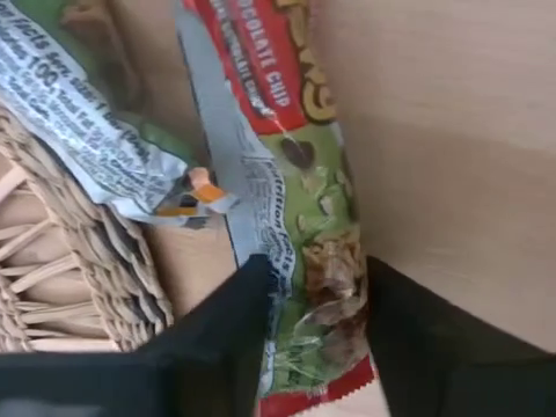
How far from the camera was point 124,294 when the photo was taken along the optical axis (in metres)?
0.12

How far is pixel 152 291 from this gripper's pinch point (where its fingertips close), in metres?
0.06

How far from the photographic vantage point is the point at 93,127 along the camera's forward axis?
0.257 feet

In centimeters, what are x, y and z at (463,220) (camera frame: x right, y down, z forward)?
(4.7, 0.3, 9.3)

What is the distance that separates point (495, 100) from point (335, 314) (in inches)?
2.40

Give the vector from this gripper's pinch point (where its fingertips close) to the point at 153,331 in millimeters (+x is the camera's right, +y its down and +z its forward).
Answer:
(-55, 23, 17)

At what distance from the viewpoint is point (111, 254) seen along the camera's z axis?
118 mm

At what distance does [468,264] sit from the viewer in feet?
0.32

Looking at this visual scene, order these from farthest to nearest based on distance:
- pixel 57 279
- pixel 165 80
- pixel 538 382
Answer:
pixel 57 279 → pixel 165 80 → pixel 538 382

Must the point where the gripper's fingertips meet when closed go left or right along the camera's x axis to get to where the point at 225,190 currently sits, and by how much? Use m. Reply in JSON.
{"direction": "left", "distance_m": 0.026}

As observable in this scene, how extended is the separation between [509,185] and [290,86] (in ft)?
0.19

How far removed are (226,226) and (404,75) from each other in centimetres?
6.0

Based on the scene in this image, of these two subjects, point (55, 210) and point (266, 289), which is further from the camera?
point (55, 210)

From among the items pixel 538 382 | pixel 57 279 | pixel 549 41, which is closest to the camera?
pixel 538 382

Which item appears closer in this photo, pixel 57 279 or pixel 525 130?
pixel 525 130

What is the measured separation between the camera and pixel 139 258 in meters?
0.12

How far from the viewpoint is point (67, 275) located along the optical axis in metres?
0.13

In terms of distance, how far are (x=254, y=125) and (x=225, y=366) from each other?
0.156ft

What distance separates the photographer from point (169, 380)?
0.04 meters

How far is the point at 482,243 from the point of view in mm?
93

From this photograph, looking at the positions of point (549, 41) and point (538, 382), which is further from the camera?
point (549, 41)

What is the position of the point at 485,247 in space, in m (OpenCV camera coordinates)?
(0.053, 0.010, 0.094)

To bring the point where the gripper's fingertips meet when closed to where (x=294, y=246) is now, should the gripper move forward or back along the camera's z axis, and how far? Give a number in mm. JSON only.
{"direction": "back", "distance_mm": 24}

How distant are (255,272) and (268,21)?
0.177 ft

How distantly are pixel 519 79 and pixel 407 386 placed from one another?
0.07m

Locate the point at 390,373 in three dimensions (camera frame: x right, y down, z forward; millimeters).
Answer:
(26, 39, 86)

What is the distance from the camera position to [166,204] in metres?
0.09
